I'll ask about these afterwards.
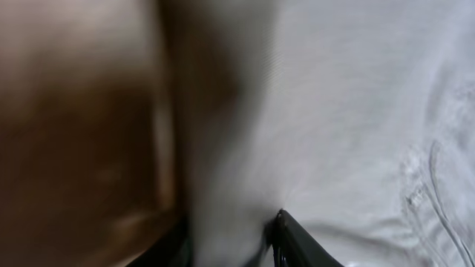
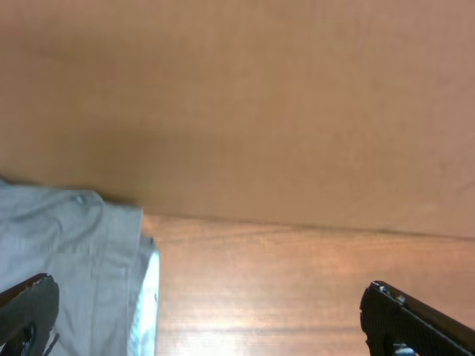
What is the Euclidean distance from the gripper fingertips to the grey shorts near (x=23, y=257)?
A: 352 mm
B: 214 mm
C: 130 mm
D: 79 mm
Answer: A
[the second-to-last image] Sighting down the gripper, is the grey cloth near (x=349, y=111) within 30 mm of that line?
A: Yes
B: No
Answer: B
